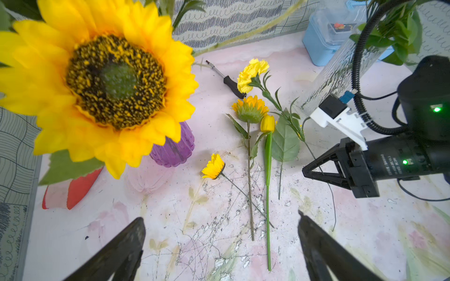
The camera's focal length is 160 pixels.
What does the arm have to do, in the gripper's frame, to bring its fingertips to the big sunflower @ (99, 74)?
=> 6.8 cm to the left / 7.7 cm up / 3.1 cm forward
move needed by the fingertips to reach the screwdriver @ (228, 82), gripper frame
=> 2.1 cm to the right / 1.1 cm up / 42.3 cm forward
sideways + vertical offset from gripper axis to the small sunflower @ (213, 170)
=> 1.7 cm to the left / 11.6 cm down
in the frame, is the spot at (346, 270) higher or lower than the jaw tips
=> lower
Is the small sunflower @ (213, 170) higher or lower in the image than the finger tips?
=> higher
